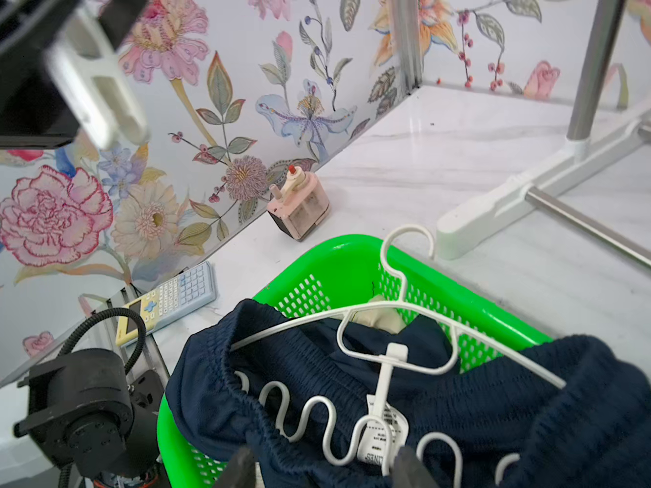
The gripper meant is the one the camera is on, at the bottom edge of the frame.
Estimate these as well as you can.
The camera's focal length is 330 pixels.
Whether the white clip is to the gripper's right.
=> No
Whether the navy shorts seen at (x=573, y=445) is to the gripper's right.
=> Yes
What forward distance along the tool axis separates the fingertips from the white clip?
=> 0.070 metres
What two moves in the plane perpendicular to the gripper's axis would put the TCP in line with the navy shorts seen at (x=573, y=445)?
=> Right by 0.116 metres; down by 0.043 metres
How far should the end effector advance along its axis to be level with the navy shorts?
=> 0.042 metres
